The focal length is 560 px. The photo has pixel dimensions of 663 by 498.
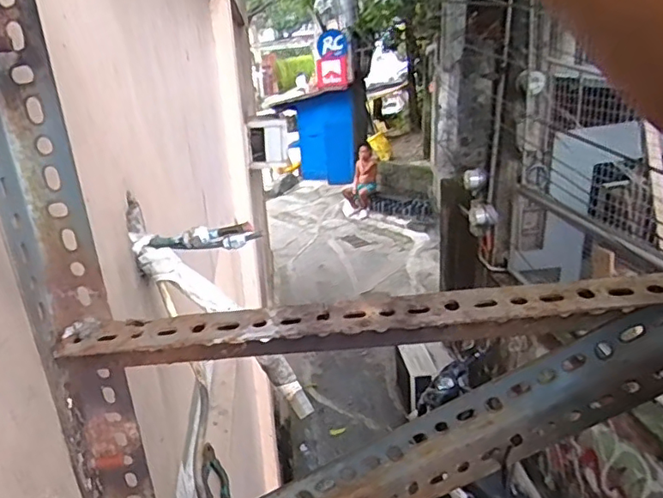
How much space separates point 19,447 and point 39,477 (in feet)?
0.105

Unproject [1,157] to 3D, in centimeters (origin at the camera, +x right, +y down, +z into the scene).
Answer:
(-18.6, -5.0, 30.4)

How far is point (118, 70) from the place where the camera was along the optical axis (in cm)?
61.5

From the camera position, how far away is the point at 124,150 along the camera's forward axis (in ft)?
1.961

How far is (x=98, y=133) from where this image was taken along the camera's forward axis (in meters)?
0.509

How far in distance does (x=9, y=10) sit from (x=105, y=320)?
184mm

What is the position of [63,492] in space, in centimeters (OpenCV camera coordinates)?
(-17.0, 15.5, 32.6)

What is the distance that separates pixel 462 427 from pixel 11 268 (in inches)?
12.22

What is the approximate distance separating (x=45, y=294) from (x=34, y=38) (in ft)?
0.483

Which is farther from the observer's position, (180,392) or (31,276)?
(180,392)

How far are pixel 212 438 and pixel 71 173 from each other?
1192 millimetres

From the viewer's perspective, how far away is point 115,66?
60.3 centimetres

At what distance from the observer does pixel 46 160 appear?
1.056ft

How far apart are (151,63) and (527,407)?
2.235ft

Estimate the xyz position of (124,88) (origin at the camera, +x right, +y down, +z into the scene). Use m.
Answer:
(-0.234, -0.176, 0.630)

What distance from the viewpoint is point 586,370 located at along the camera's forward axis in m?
0.383

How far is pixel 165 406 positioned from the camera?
0.633 meters

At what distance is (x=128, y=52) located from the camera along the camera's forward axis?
0.673m

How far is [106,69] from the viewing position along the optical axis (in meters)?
0.569

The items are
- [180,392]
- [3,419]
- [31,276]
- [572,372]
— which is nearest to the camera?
[3,419]

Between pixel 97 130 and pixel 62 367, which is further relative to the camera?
pixel 97 130

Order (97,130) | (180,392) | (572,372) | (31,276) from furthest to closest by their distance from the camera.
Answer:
(180,392), (97,130), (572,372), (31,276)

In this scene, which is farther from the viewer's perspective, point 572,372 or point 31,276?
point 572,372
